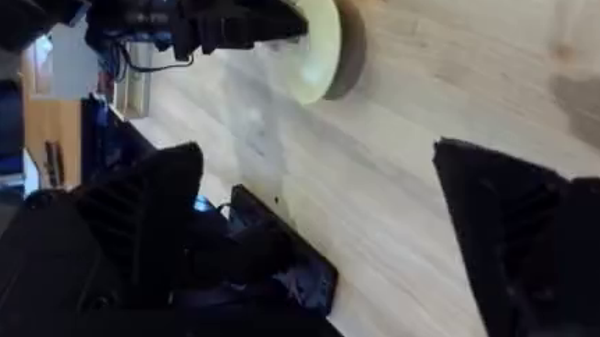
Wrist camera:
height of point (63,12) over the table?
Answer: 0.203 m
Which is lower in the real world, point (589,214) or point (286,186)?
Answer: Point (286,186)
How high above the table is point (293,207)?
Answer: 0.000 m
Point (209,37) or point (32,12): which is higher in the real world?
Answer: Point (32,12)
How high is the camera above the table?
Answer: 0.354 m
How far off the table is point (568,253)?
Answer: 0.236 m
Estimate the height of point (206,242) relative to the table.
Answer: 0.104 m
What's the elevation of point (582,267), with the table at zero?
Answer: 0.238 m
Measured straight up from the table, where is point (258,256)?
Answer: 0.051 m
